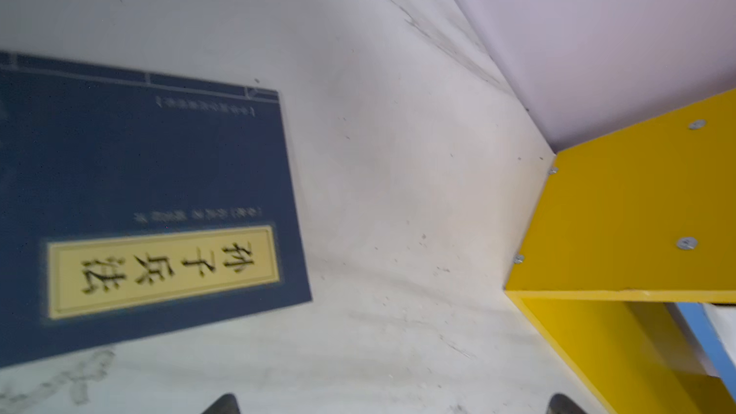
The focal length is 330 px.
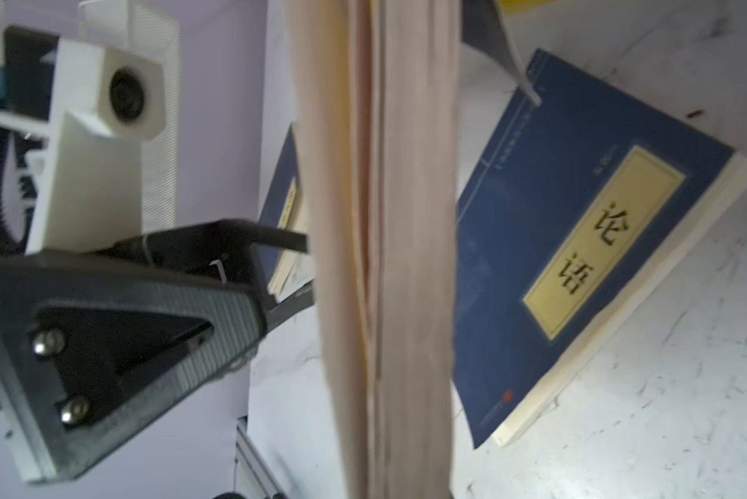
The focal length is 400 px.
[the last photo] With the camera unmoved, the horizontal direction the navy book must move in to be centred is left.
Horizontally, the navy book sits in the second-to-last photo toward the left.
